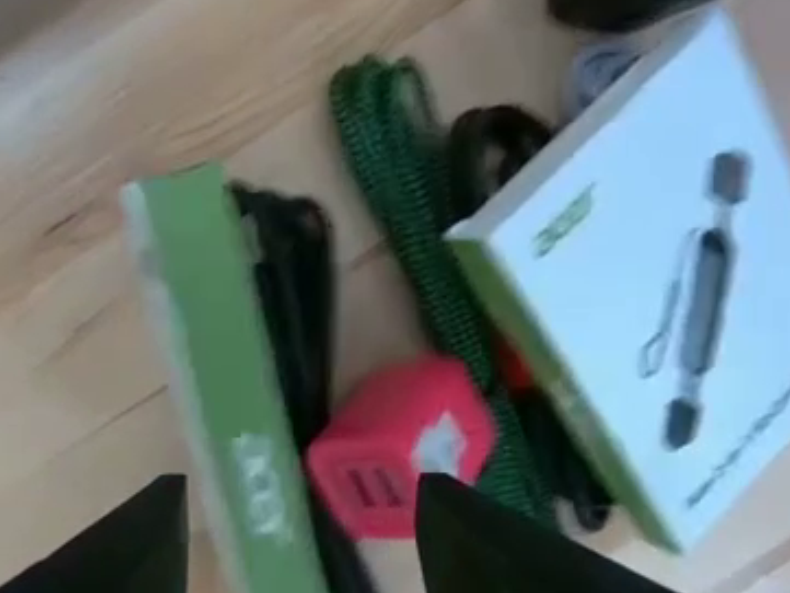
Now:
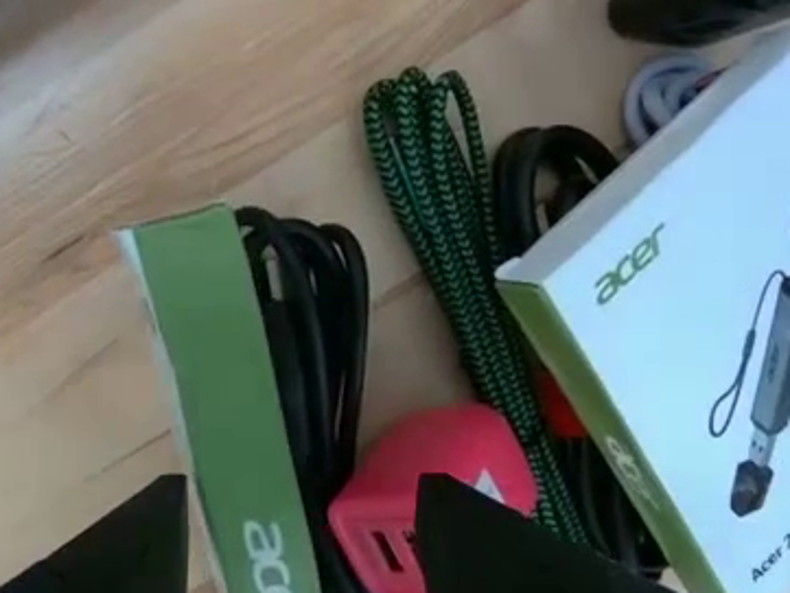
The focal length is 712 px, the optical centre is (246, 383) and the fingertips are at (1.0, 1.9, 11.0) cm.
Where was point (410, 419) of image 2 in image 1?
[380, 372]
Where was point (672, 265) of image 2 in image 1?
[603, 221]
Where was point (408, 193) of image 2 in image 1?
[372, 166]
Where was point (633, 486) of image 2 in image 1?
[578, 426]
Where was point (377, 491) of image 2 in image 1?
[353, 435]
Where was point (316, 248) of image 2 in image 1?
[290, 218]
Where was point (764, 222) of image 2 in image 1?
[681, 183]
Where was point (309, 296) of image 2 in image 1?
[285, 262]
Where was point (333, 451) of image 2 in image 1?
[314, 400]
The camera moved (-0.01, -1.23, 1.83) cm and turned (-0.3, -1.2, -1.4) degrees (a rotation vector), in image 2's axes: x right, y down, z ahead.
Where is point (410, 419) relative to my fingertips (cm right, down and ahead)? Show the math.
In image 1: (380, 372)
Lens distortion: small
Without the rotation = (380, 372) rotated by (0.3, 1.2, 1.4) degrees = (396, 372)
Parallax in y = 372 - 419 = -47 px
Pixels from centre = 372 - 383 = -11 px
Depth = (focal length * move down - pixels from centre * move ahead) / parallax = (712 * (-1.23) - (-11) * 1.83) / (-47) = (-875.76 - (-20.13)) / (-47) = -855.63 / (-47) = 18.2 cm
Right of the camera = (x - centre x) * depth / focal length = (410 - 246) * 18.2 / 712 = 4.2 cm
Down from the camera = (y - centre y) * depth / focal length = (419 - 383) * 18.2 / 712 = 0.9 cm
From the fingertips = (right, down, depth) - fingertips = (4.2, 0.9, 18.2) - (1.0, 1.9, 11.0) = (3.2, -1.0, 7.2) cm
Would the fingertips close on that exact spot? no
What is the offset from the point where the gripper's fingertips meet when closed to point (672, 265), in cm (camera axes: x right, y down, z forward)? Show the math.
In image 1: (603, 221)
Lens distortion: small
Without the rotation = (603, 221) rotated by (0.3, 1.2, 1.4) degrees = (626, 224)
Parallax in x = 626 - 672 = -46 px
Pixels from centre = 626 - 246 = 380 px
Depth = (focal length * move right - pixels from centre * move ahead) / parallax = (712 * (-0.01) - 380 * 1.83) / (-46) = (-7.12 - 695.4) / (-46) = -702.52 / (-46) = 15.3 cm
Right of the camera ~ 9.3 cm
Down from the camera ~ -2.6 cm
From the fingertips = (right, down, depth) - fingertips = (9.3, -2.6, 15.3) - (1.0, 1.9, 11.0) = (8.3, -4.5, 4.3) cm
Would the fingertips close on that exact spot? no
